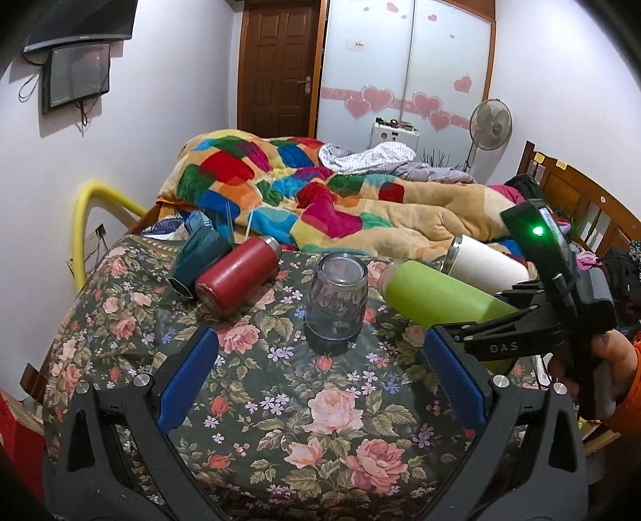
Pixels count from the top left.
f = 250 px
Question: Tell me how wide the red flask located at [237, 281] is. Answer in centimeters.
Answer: ~6.3 centimeters

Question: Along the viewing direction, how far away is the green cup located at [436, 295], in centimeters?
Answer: ~23.1 centimeters

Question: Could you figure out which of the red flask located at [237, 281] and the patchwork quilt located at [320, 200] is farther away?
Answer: the patchwork quilt

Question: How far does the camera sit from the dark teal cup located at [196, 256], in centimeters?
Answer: ~29.6 centimeters

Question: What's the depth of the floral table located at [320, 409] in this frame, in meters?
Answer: ~0.218 meters

